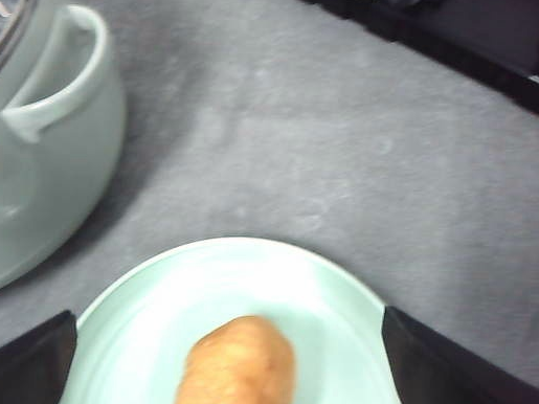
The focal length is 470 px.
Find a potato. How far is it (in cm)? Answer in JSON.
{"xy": [232, 390], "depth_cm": 20.7}
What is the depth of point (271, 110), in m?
0.345
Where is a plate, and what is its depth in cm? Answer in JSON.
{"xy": [337, 308], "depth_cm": 26.2}
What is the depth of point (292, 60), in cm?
36.4
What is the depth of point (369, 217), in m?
0.295
